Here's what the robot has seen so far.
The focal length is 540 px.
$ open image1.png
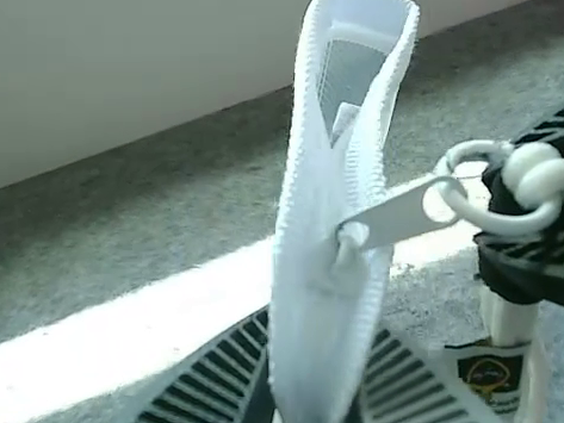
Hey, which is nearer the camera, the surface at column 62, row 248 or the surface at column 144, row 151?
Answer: The nearer one is the surface at column 62, row 248.
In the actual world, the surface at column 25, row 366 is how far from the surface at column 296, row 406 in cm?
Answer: Close to 29.6 cm.
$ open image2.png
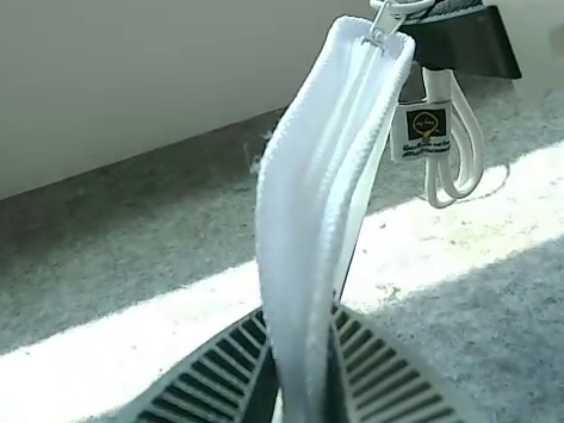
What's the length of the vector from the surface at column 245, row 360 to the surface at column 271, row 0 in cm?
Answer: ~42.7 cm
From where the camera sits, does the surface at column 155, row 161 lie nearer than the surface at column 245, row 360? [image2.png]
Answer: No
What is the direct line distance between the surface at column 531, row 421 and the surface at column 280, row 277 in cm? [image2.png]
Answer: About 20.4 cm apart.
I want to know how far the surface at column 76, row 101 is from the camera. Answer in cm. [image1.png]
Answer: 48.6 cm.
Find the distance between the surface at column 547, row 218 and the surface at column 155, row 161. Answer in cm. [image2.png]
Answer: Straight line: 32.5 cm.
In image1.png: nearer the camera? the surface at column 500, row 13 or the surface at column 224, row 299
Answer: I'd say the surface at column 224, row 299.
